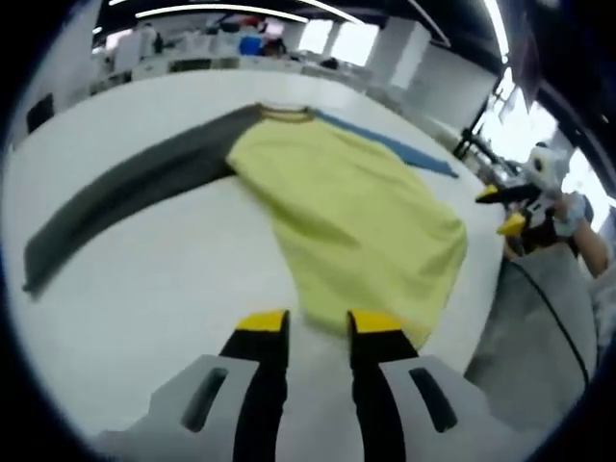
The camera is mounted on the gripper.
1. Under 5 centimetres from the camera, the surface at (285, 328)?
no
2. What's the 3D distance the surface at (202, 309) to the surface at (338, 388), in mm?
approximately 104 millimetres
